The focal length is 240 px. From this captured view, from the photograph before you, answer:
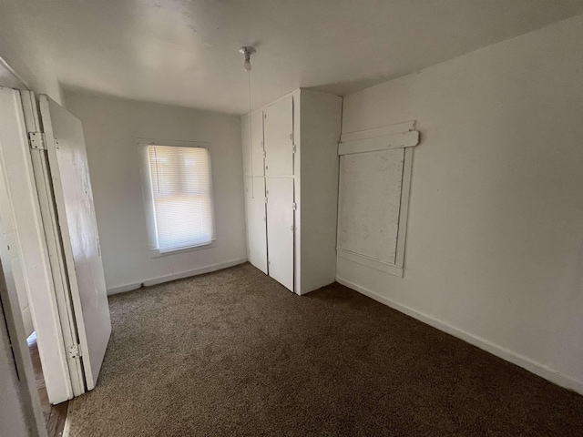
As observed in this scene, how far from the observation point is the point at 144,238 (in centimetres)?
323

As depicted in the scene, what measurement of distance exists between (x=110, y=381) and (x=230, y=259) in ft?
7.48

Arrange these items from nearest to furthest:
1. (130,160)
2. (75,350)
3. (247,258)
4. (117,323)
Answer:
1. (75,350)
2. (117,323)
3. (130,160)
4. (247,258)

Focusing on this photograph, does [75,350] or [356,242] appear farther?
[356,242]

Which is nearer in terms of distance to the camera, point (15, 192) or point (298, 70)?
point (15, 192)

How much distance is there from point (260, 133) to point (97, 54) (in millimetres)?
1831

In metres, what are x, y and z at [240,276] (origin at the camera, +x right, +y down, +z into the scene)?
(-0.75, 0.86, 3.62)

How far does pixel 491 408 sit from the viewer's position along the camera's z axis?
1.57 m

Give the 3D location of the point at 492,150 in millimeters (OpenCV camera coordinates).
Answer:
(1550, -524, 1876)

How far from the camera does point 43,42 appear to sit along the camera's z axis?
166cm

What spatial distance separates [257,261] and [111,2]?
323cm

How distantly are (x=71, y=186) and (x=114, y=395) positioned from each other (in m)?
1.49

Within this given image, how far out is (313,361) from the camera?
197 centimetres

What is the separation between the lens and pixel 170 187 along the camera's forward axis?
331cm

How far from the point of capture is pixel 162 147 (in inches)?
126

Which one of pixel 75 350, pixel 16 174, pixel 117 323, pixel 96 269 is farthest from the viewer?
pixel 117 323

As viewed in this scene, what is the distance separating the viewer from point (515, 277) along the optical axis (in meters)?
1.86

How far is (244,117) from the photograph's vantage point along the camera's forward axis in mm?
3691

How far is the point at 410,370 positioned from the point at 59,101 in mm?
3859

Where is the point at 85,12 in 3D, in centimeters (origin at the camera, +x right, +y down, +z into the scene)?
(-117, -117, 138)

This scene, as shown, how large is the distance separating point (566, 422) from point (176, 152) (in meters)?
4.27

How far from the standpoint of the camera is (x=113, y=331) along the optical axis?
7.71ft
